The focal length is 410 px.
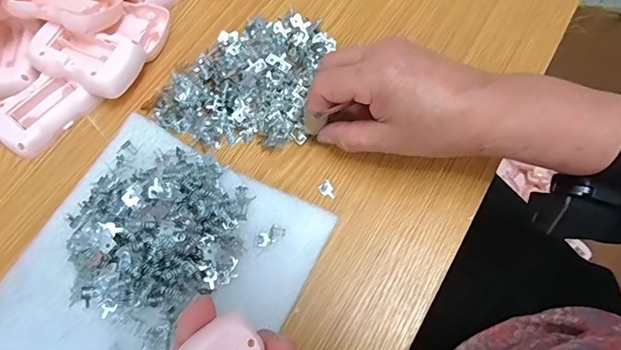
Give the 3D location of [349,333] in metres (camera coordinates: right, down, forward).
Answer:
(0.027, 0.110, 0.284)

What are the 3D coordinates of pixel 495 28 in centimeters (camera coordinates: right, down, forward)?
(17.0, -13.5, 39.5)

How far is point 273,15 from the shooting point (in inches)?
15.29

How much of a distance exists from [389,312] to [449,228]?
0.078m

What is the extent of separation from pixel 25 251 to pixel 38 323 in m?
0.056

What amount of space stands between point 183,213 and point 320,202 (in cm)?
10.3

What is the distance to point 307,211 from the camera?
0.305 metres

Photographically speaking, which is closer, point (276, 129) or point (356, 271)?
point (356, 271)

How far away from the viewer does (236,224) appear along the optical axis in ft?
0.956

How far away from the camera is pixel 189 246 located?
0.267 m

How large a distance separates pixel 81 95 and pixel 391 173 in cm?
26.2

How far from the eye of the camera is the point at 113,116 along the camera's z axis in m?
0.338

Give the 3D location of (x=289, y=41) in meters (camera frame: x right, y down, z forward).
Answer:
(-0.019, -0.118, 0.366)

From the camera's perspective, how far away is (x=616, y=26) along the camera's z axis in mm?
859

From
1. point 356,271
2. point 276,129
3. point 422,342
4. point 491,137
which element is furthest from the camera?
point 422,342

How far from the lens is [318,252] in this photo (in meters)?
0.300

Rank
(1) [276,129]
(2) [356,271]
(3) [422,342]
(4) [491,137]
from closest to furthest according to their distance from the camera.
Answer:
(4) [491,137]
(2) [356,271]
(1) [276,129]
(3) [422,342]

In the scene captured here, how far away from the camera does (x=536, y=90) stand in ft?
0.889

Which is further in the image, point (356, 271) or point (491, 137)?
point (356, 271)

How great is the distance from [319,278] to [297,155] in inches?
3.93

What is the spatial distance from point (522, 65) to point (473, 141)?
170 millimetres

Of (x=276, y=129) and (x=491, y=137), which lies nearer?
(x=491, y=137)

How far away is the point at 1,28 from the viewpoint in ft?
1.163
